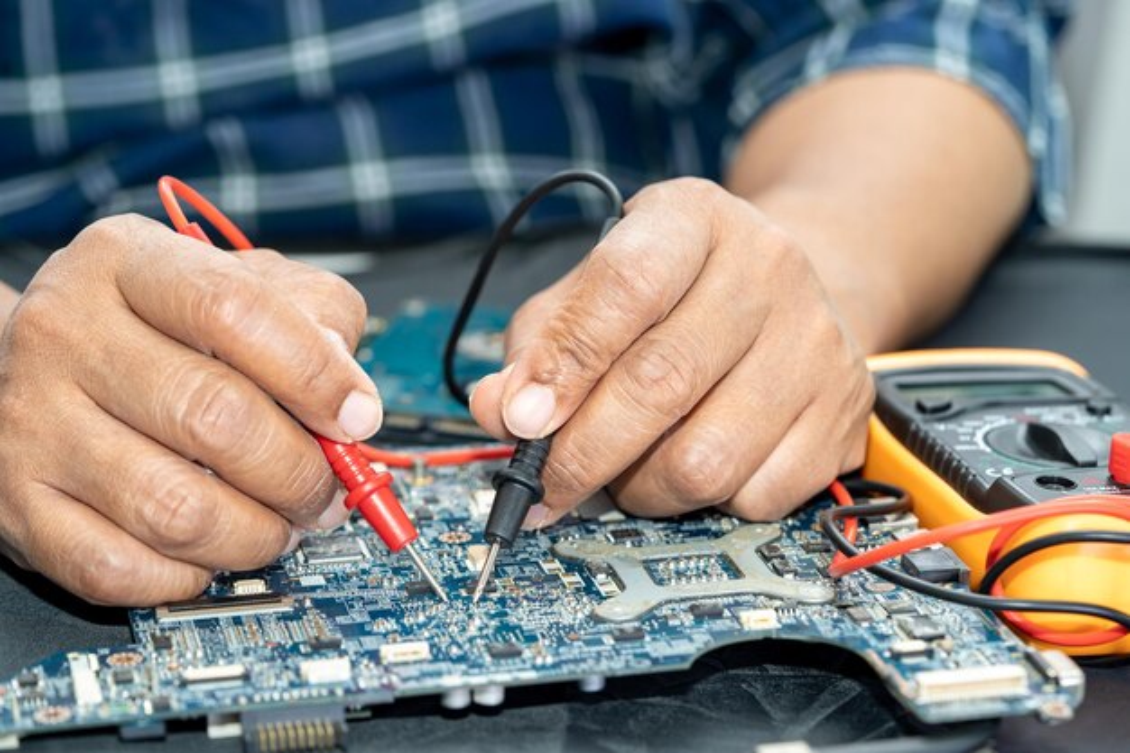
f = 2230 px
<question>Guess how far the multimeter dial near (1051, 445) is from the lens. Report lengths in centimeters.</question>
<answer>65.7 centimeters.</answer>
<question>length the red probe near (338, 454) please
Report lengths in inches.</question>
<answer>5.5 inches.</answer>
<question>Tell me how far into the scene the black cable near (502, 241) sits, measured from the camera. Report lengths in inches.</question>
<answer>28.6 inches.</answer>
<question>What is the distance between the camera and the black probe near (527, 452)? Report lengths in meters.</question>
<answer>0.631 meters.</answer>
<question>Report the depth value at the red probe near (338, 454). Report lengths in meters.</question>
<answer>0.620 meters.</answer>
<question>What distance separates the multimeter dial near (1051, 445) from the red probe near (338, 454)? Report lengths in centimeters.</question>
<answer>21.0 centimeters.</answer>
